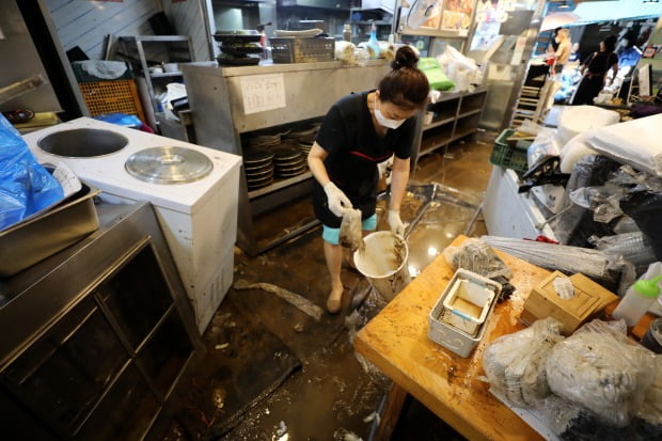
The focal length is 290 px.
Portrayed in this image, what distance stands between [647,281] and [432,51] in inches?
167

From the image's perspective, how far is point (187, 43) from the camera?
13.8 feet

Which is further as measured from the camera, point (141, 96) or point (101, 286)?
point (141, 96)

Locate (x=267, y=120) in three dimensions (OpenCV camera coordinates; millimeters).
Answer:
(-433, -684, 1985)

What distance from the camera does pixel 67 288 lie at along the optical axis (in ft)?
2.79

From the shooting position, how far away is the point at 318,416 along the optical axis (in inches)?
55.7

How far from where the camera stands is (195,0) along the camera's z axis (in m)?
3.73

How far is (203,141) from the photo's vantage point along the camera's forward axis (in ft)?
7.04

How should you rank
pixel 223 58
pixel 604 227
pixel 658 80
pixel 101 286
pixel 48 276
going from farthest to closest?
1. pixel 658 80
2. pixel 223 58
3. pixel 604 227
4. pixel 101 286
5. pixel 48 276

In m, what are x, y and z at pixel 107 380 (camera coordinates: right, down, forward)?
(-0.80, 0.57, 1.05)

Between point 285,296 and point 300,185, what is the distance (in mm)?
1513

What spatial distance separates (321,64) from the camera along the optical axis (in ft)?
7.07

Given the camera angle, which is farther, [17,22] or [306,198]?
[306,198]

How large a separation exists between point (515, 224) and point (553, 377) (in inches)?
73.9

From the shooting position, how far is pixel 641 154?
1.15 m

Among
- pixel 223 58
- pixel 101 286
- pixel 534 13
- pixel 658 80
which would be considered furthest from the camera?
pixel 534 13

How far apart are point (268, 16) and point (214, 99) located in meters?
3.70

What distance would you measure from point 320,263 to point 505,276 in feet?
4.91

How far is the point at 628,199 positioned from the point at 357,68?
6.65 ft

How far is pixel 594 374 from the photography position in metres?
0.56

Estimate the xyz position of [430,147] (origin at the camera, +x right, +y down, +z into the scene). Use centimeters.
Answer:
(139, -101, 406)

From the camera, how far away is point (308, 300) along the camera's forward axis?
2008mm

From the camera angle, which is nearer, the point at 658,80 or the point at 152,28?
the point at 658,80
